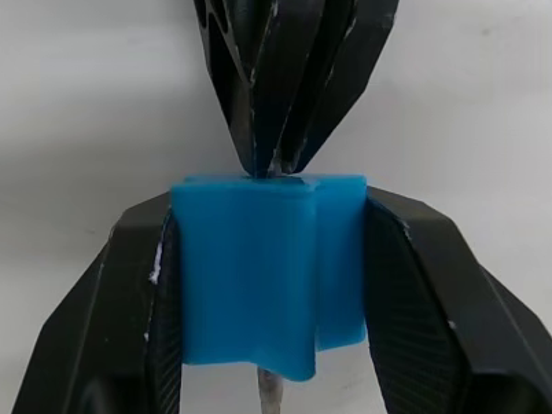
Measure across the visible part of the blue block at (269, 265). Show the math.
Actual size: about 2.9 cm
Opposite edges: (269, 179), (269, 369)
Apparent size = 369 - 179 = 190 px
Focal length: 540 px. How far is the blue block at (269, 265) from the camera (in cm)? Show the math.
Distance = focal length * actual size / apparent size = 540 * 2.9 / 190 = 8.2 cm
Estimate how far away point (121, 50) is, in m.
0.106
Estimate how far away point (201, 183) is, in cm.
8.4
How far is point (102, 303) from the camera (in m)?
0.065
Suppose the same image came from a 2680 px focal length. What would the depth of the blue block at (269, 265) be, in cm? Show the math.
Distance = focal length * actual size / apparent size = 2680 * 2.9 / 190 = 40.9 cm
